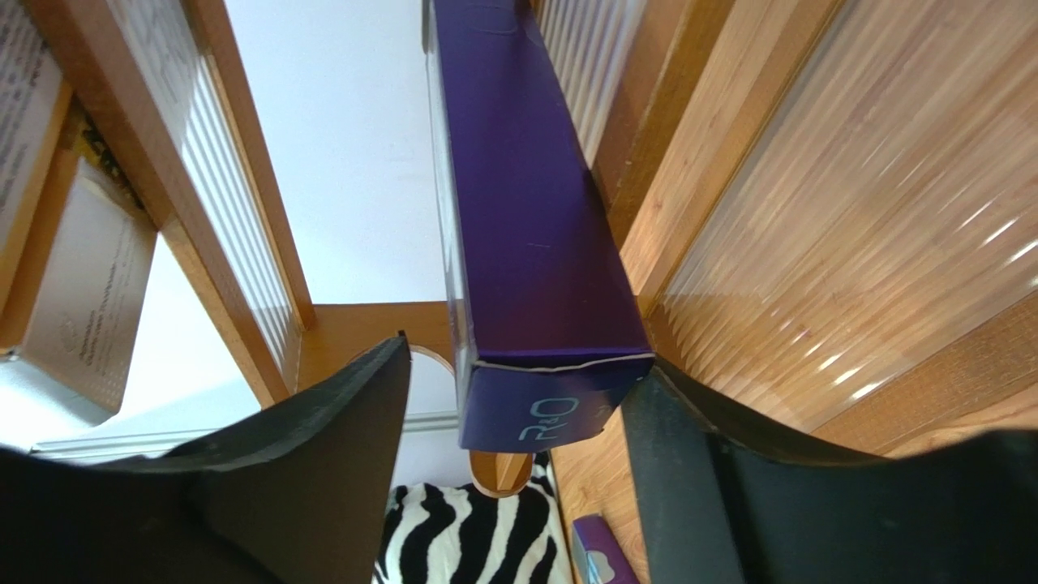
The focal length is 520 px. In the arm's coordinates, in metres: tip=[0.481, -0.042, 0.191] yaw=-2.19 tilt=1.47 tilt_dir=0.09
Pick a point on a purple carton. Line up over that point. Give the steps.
Purple carton: pixel (553, 351)
Spot straight below the gripper: (510, 350)
Offset right in the image ~ 0.040 m
Offset up in the image ~ 0.005 m
Image right, in the arm's axes = (cos(yaw), sin(yaw)) = (cos(-2.19), sin(-2.19)) = (-0.580, -0.814)
Image up, in the arm's axes = (-sin(yaw), cos(yaw)) = (0.814, -0.580)
Move = offset right * image right + offset up * image up = 0.040 * (-0.580, -0.814) + 0.005 * (0.814, -0.580) = (-0.019, -0.035) m
Target = tip + move = (0.481, -0.042) + (-0.019, -0.035) = (0.462, -0.077) m
Length of the move = sqrt((-0.019)**2 + (-0.035)**2) = 0.040 m
Lined up already (within 0.02 m)? 0.040 >= 0.02, so no
